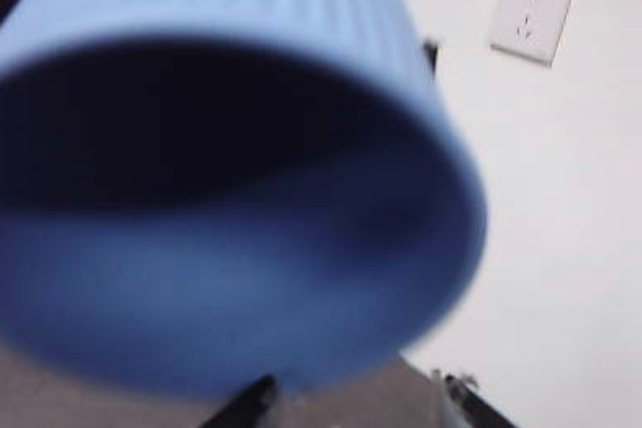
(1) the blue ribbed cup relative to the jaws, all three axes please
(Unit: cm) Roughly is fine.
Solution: left: 3 cm, up: 2 cm, forward: 3 cm
